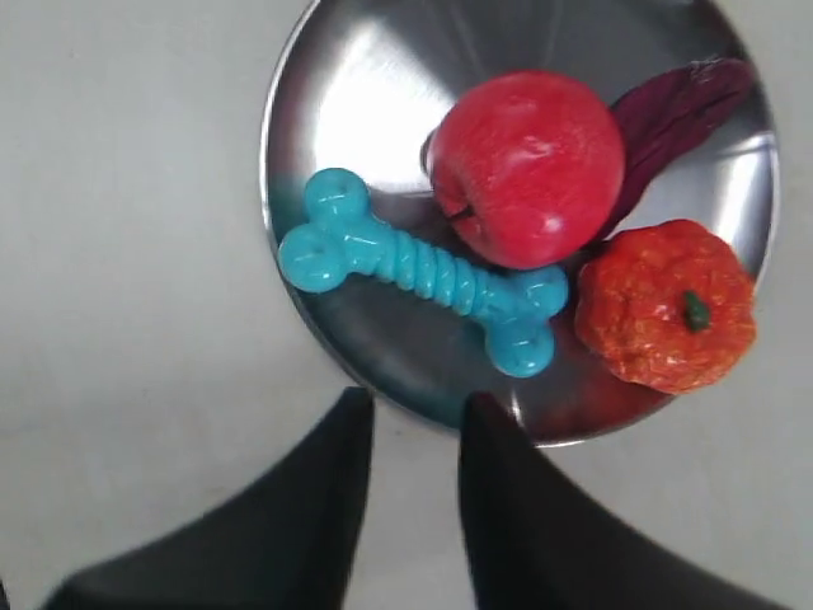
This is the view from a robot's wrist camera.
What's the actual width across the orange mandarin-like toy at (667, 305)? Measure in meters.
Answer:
My estimate is 0.08 meters.
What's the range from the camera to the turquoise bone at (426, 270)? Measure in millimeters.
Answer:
About 286 millimeters from the camera.
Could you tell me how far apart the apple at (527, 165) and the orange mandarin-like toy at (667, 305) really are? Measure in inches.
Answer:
Looks like 4 inches.
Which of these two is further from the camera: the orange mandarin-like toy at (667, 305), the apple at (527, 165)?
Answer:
The orange mandarin-like toy is the more distant one.
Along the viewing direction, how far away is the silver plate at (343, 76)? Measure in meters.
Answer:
The camera is 0.30 meters from the silver plate at (343, 76).
